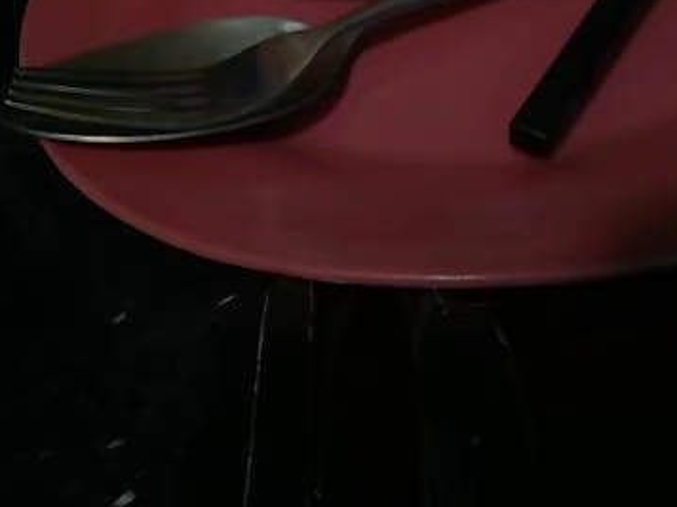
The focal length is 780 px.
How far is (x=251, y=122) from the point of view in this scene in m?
0.140

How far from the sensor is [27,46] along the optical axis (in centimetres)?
16.4

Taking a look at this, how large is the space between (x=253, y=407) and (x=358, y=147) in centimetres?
7.3

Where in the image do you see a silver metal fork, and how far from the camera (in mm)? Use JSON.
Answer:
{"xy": [210, 82], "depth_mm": 149}

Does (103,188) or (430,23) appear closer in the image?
(103,188)

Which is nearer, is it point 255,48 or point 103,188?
point 103,188

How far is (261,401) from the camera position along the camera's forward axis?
76 millimetres

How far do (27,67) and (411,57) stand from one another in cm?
7.9

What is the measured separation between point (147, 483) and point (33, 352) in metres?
0.044

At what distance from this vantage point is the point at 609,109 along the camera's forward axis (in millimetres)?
125

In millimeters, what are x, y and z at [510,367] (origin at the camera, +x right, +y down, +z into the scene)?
(17, 11, 81)

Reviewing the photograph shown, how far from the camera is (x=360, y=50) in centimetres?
15.3

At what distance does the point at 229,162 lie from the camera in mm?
135

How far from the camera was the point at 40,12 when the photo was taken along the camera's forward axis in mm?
173

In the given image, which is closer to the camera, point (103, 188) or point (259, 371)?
point (259, 371)

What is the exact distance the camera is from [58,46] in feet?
0.543

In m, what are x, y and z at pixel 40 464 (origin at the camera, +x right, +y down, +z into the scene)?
(-0.054, 0.038, 0.140)

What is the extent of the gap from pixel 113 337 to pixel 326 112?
0.199ft
